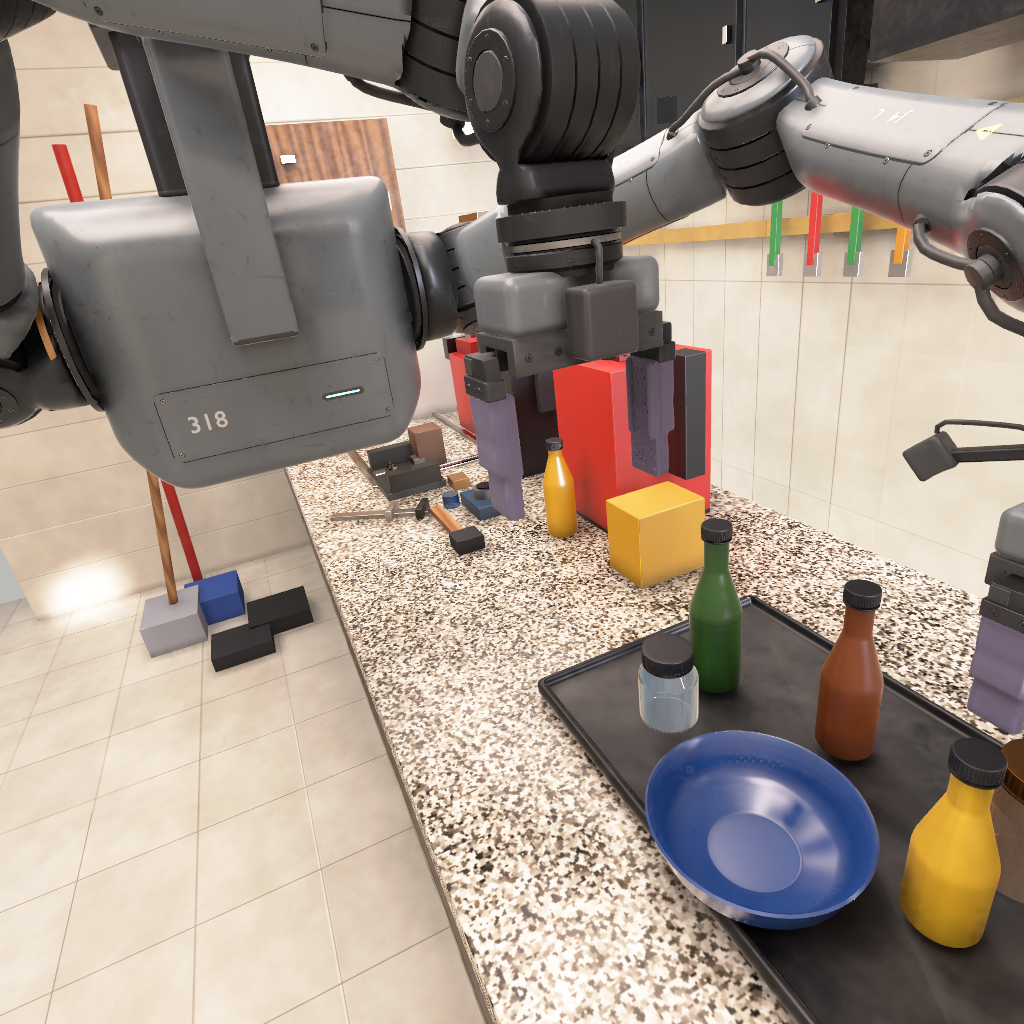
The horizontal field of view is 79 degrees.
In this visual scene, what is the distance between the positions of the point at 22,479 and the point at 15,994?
2.133m

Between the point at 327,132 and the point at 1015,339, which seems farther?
the point at 327,132

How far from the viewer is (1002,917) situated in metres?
0.462

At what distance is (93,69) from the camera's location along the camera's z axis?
2429 millimetres

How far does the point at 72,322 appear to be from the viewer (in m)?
0.569

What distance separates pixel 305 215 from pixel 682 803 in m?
0.653

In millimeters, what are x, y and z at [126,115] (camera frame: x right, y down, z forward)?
(-1560, -1604, 2514)

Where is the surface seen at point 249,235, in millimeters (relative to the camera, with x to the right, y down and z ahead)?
(-231, -243, 547)

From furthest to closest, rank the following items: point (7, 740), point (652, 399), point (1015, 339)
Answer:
point (7, 740), point (1015, 339), point (652, 399)

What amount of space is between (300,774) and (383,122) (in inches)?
105.98

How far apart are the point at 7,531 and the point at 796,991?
11.319 ft

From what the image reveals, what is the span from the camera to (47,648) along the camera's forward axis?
2748mm

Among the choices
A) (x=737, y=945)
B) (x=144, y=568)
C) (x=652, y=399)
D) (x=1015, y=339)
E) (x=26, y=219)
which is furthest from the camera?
(x=144, y=568)

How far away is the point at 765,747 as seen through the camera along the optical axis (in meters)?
0.575

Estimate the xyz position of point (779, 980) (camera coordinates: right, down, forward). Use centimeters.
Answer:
(18.7, 32.7, 43.4)

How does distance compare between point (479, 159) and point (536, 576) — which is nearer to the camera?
point (536, 576)

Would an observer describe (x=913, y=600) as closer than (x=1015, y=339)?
Yes

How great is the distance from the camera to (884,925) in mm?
467

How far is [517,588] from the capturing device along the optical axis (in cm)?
99.4

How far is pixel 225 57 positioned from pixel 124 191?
105.86 inches

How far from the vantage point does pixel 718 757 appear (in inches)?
23.04

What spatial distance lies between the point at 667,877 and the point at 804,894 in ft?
0.353

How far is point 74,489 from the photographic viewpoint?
2869mm
